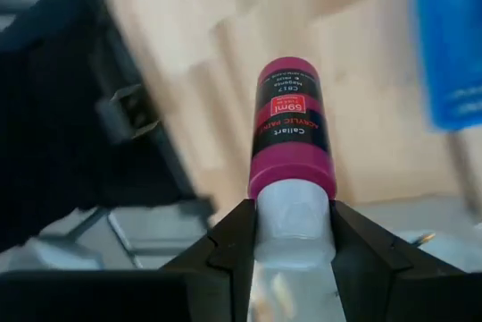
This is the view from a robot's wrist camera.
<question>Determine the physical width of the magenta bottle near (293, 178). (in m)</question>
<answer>0.030 metres</answer>
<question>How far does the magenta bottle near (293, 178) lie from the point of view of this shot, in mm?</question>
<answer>101 millimetres</answer>
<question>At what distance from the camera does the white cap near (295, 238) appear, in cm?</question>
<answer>8.7 centimetres</answer>
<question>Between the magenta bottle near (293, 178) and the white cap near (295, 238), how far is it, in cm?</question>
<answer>2.2 centimetres</answer>
